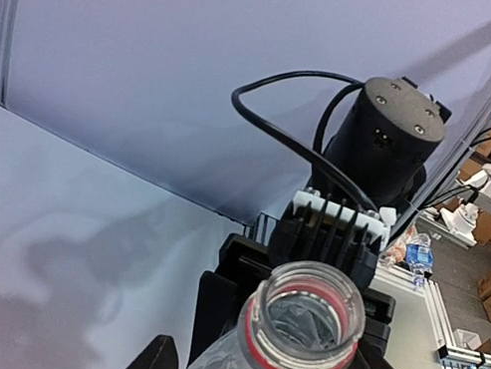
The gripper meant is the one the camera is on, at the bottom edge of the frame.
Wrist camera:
the bottle at (x=275, y=368) from gripper fingertips	2.7 centimetres.
